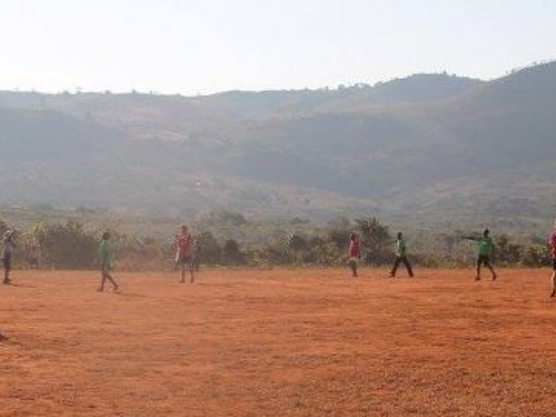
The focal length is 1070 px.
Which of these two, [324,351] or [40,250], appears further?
[40,250]

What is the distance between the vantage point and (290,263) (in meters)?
57.8

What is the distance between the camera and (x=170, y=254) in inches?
2147

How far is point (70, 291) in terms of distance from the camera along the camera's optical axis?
3178 centimetres

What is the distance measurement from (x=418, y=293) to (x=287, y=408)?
19.2m

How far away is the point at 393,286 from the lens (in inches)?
1361

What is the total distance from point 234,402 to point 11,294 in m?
18.6

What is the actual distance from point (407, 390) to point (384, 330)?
6.75 m

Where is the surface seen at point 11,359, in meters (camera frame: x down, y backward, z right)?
(2.31, -16.22, -4.08)

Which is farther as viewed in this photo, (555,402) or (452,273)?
(452,273)

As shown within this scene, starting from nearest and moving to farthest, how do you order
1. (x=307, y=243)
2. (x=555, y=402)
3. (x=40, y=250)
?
(x=555, y=402), (x=40, y=250), (x=307, y=243)

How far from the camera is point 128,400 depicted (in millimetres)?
13013

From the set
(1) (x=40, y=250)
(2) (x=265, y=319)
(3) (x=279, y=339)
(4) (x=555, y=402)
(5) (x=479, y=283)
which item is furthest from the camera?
(1) (x=40, y=250)

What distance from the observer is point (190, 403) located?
12898 millimetres

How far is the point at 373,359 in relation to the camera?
54.1 ft

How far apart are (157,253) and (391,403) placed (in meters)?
42.2

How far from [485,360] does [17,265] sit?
3984 centimetres

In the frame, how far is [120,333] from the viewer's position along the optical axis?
64.9 ft

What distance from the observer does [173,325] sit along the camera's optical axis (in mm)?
21283

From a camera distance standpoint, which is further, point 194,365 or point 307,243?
point 307,243

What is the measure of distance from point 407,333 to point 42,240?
38221 mm

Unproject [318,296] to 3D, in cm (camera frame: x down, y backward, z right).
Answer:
(247, -3009, 112)

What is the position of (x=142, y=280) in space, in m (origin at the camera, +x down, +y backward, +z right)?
(2.61, -38.35, -4.88)
